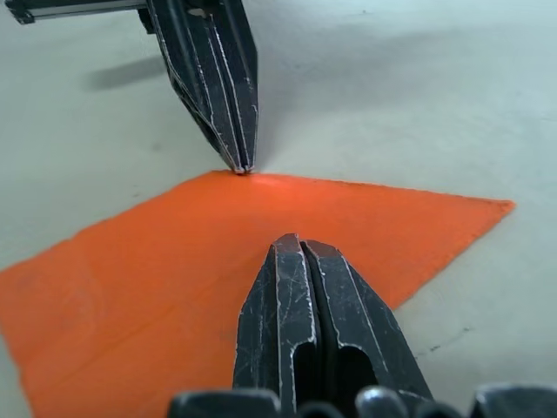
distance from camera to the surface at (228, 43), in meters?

About 0.114 m.

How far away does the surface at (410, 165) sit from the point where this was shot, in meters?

About 0.126 m.

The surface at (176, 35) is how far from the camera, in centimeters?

About 10.8 cm.

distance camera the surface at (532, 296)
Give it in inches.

About 3.8 in.

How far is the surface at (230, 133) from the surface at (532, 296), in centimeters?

About 10.4 cm.

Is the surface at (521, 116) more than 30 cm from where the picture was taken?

No.

